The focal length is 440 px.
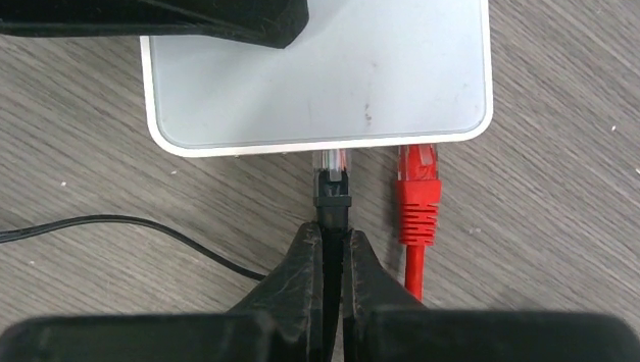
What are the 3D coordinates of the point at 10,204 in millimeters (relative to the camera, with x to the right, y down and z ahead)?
(-93, 7, 138)

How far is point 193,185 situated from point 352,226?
0.055 meters

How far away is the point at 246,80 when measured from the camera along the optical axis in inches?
4.92

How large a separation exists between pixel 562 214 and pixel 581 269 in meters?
0.024

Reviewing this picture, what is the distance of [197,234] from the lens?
14.6 cm

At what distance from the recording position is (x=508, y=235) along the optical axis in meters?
0.164

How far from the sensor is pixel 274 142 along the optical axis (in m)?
0.128

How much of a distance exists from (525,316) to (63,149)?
14.4 centimetres

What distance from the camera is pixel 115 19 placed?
8.5 centimetres

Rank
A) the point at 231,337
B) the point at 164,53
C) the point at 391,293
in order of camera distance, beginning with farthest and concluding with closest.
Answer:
the point at 164,53, the point at 391,293, the point at 231,337

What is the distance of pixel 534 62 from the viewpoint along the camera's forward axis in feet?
0.533

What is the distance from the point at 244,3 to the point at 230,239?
7.6 cm

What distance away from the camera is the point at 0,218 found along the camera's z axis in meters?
0.138

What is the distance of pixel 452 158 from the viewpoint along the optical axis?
0.522 feet

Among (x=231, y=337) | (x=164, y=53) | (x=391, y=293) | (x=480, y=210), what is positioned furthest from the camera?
(x=480, y=210)

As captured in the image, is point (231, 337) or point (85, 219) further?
point (85, 219)

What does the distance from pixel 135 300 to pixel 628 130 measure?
7.65 inches

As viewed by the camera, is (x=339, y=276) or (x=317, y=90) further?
(x=317, y=90)

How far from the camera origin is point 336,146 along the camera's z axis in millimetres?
130

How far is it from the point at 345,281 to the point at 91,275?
8.9 centimetres

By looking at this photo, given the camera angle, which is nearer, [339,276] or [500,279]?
[339,276]

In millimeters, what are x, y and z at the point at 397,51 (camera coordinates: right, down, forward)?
(23, -38, 128)

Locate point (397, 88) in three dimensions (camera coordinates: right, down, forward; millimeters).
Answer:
(23, -27, 129)
